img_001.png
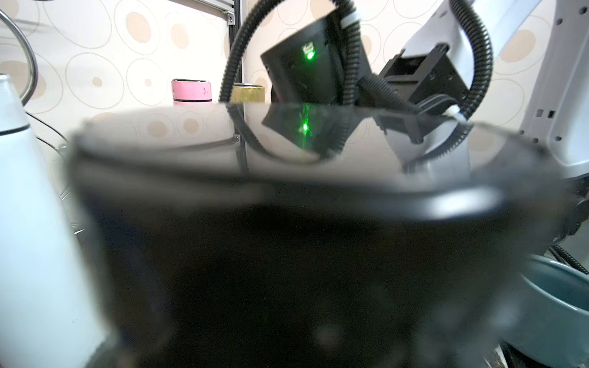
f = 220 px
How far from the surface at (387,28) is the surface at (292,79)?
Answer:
Estimated: 579 millimeters.
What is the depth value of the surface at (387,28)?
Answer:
About 571 millimeters from the camera.
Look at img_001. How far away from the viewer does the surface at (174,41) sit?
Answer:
Maybe 588 millimeters.
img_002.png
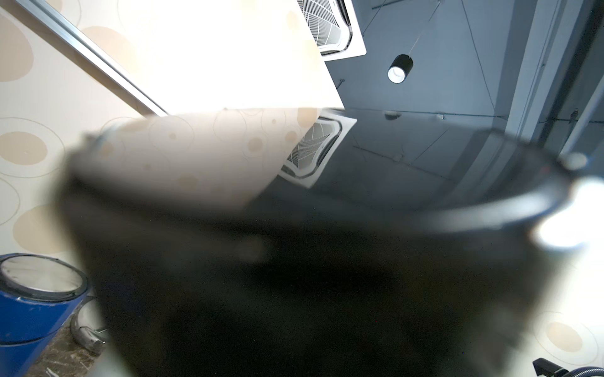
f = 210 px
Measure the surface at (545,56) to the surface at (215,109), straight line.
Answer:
Close to 2650 millimeters.
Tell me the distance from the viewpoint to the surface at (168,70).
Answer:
It's 499 millimeters away.
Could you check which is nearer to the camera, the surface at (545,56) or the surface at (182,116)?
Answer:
Closer: the surface at (182,116)
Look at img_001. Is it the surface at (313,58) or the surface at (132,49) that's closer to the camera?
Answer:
Pretty sure it's the surface at (313,58).
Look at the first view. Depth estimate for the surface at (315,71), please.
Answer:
I'd estimate 143 millimeters.
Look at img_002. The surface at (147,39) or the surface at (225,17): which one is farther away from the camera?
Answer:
My answer is the surface at (225,17).
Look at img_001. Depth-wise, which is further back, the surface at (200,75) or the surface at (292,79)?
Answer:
The surface at (200,75), it's more distant.
